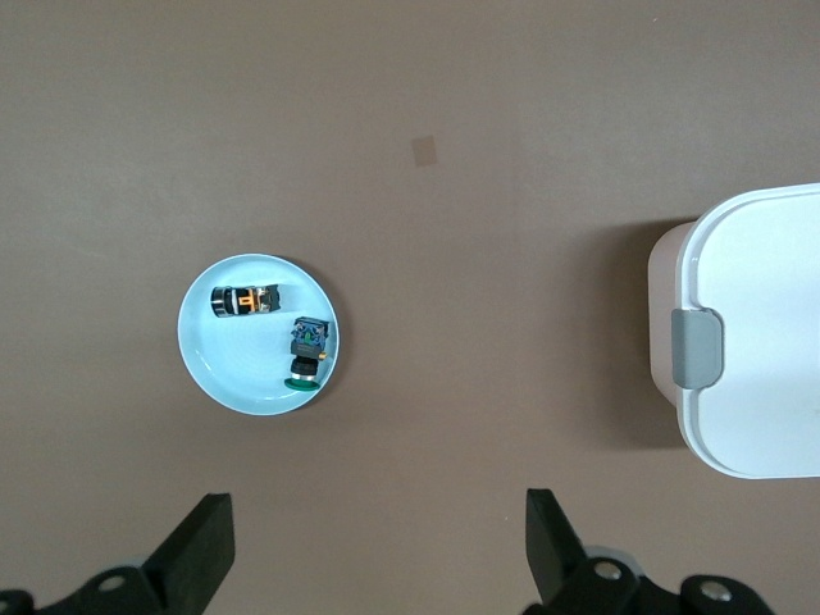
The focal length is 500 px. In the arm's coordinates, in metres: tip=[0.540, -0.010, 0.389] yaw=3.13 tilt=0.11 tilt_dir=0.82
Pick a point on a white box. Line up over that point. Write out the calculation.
White box: at (755, 333)
Going straight down, the gripper lands at: (430, 309)
Error right in the picture ≈ 0.260 m
Error up in the picture ≈ 0.004 m
Picture right, in the arm's axes = (cos(yaw), sin(yaw)) = (cos(3.13), sin(3.13)) = (-1.000, 0.012)
Picture up, in the arm's axes = (-sin(yaw), cos(yaw)) = (-0.012, -1.000)
Move = error right * picture right + error up * picture up = 0.260 * (-1.000, 0.012) + 0.004 * (-0.012, -1.000) = (-0.260, -0.001) m
Target = tip + move = (0.540, -0.010) + (-0.260, -0.001) = (0.280, -0.011) m
Distance to move = sqrt((-0.260)^2 + (-0.001)^2) = 0.260 m
Lined up to begin with (within 0.02 m)? 0.260 >= 0.02, so no
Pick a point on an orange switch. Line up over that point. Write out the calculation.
Orange switch: at (249, 299)
Going straight down, the gripper lands at: (430, 309)
Error right in the picture ≈ -0.193 m
Error up in the picture ≈ 0.018 m
Picture right, in the arm's axes = (cos(yaw), sin(yaw)) = (cos(3.13), sin(3.13)) = (-1.000, 0.012)
Picture up, in the arm's axes = (-sin(yaw), cos(yaw)) = (-0.012, -1.000)
Move = error right * picture right + error up * picture up = -0.193 * (-1.000, 0.012) + 0.018 * (-0.012, -1.000) = (0.193, -0.020) m
Target = tip + move = (0.540, -0.010) + (0.193, -0.020) = (0.733, -0.030) m
Distance to move = sqrt(0.193^2 + (-0.020)^2) = 0.194 m
Lined up to begin with (within 0.02 m)? 0.194 >= 0.02, so no
